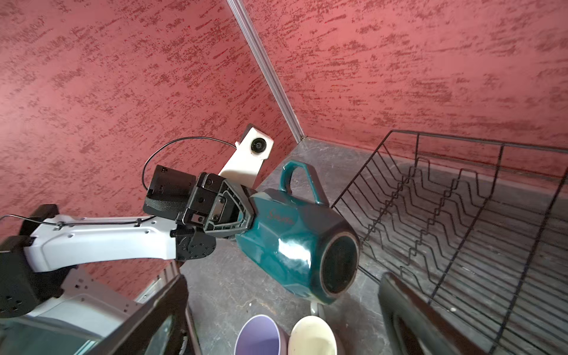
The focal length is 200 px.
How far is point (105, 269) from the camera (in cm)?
65.5
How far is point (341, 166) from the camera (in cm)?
69.1
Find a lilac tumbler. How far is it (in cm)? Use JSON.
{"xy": [263, 339], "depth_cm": 37.6}
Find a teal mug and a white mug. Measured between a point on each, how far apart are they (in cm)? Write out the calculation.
Teal mug: pixel (300, 240), depth ≈ 14.9 cm
White mug: pixel (314, 339), depth ≈ 36.8 cm
Offset across the image ≈ 24.6 cm
Depth offset = 36.8 − 14.9 = 21.9 cm
Distance = √(offset across the image² + depth offset²) = √(24.6² + 21.9²) = 32.9 cm
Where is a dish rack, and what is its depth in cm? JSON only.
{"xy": [452, 206], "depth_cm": 43.7}
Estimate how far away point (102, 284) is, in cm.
37.8
